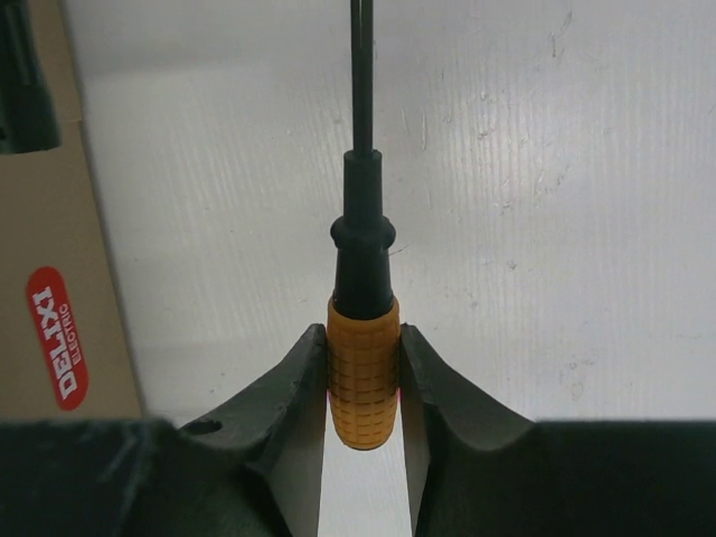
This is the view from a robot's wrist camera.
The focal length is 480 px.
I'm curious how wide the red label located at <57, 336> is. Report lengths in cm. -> 2.0
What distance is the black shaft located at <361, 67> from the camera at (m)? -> 0.102
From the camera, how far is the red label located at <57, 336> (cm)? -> 23.6
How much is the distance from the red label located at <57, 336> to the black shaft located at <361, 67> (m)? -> 0.218
